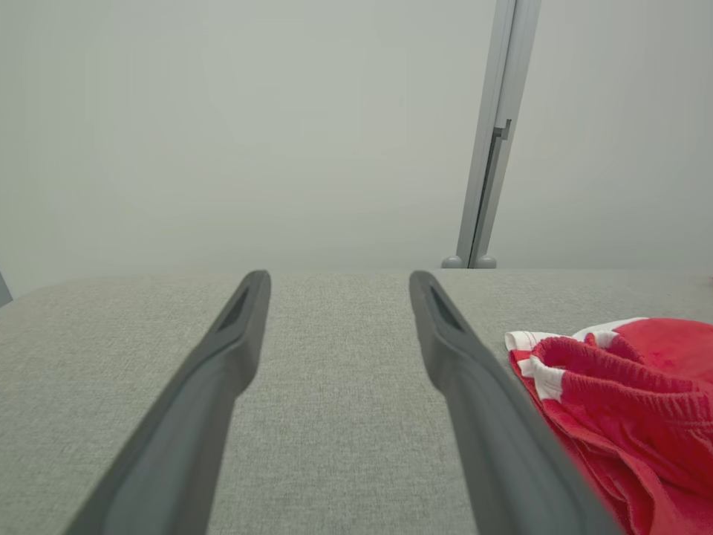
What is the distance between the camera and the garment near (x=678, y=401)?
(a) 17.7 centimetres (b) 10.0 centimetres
(a)
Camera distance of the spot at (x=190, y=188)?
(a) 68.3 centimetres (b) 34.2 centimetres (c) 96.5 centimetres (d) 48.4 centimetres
(a)
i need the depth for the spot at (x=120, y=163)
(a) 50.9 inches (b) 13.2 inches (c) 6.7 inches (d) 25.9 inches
(d)
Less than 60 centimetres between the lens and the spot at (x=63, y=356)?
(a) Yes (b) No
(a)
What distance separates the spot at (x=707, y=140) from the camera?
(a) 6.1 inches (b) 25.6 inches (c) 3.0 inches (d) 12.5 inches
(b)
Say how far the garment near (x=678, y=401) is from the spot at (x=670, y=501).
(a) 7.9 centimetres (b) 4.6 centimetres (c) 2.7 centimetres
(b)
